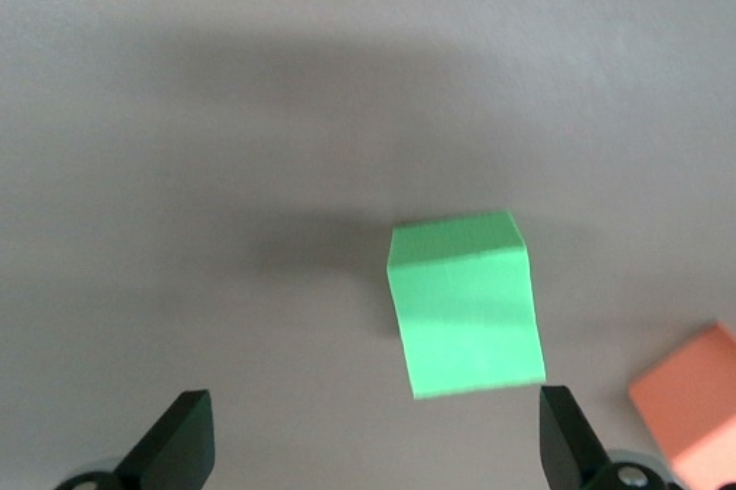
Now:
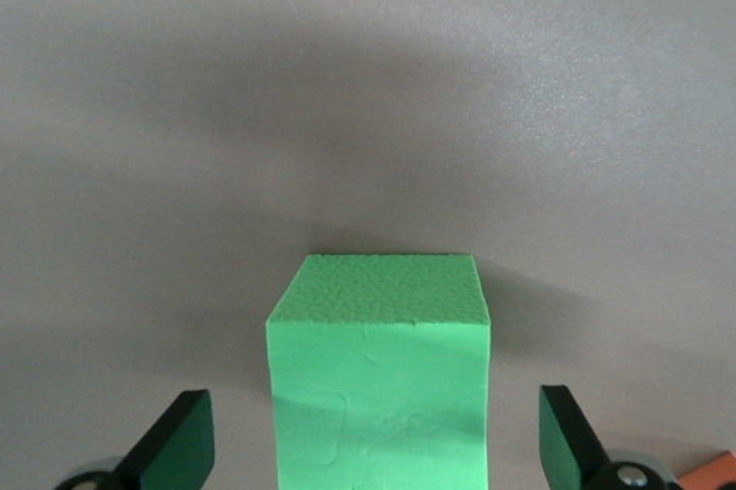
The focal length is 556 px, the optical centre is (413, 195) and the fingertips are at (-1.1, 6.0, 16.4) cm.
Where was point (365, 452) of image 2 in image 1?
[461, 340]
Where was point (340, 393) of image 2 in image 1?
[438, 306]
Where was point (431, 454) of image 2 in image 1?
[503, 335]
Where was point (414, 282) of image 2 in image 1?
[472, 234]
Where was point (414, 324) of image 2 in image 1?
[478, 257]
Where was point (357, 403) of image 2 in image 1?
[450, 311]
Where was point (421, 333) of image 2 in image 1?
[483, 263]
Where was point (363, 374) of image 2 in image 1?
[451, 292]
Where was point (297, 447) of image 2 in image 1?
[419, 343]
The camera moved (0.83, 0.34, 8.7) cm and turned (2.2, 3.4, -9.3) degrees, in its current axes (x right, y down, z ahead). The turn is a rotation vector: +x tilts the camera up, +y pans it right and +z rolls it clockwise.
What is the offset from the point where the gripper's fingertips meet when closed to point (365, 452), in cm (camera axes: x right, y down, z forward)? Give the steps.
In image 1: (461, 340)
Lens distortion: small
Corrected for the turn = (461, 340) rotated by (-2.2, -3.4, 9.3) degrees = (402, 366)
Disparity in y = 366 - 452 = -86 px
Pixels from centre = 366 - 195 = 171 px
Depth = (focal length * move down - pixels from centre * move ahead) / disparity = (556 * 0.34 - 171 * 8.7) / (-86) = (189.04 - 1487.7) / (-86) = -1298.66 / (-86) = 15.1 cm
Right of the camera = (x - centre x) * depth / focal length = (365 - 413) * 15.1 / 556 = -1.3 cm
Down from the camera = (y - centre y) * depth / focal length = (452 - 195) * 15.1 / 556 = 7.0 cm
Offset = (right, down, depth) - fingertips = (-1.3, 7.0, 15.1) - (-1.1, 6.0, 16.4) = (-0.2, 1.0, -1.3) cm
Would closing now pinch that exact spot? yes
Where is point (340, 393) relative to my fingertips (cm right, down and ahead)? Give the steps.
In image 1: (438, 306)
Lens distortion: small
Corrected for the turn = (438, 306) rotated by (-2.2, -3.4, 9.3) degrees = (385, 328)
Disparity in y = 328 - 393 = -65 px
Pixels from centre = 328 - 195 = 133 px
Depth = (focal length * move down - pixels from centre * move ahead) / disparity = (556 * 0.34 - 133 * 8.7) / (-65) = (189.04 - 1157.1) / (-65) = -968.06 / (-65) = 14.9 cm
Right of the camera = (x - centre x) * depth / focal length = (340 - 413) * 14.9 / 556 = -2.0 cm
Down from the camera = (y - centre y) * depth / focal length = (393 - 195) * 14.9 / 556 = 5.3 cm
Offset = (right, down, depth) - fingertips = (-2.0, 5.3, 14.9) - (-1.1, 6.0, 16.4) = (-0.9, -0.7, -1.5) cm
Would closing now pinch that exact spot? yes
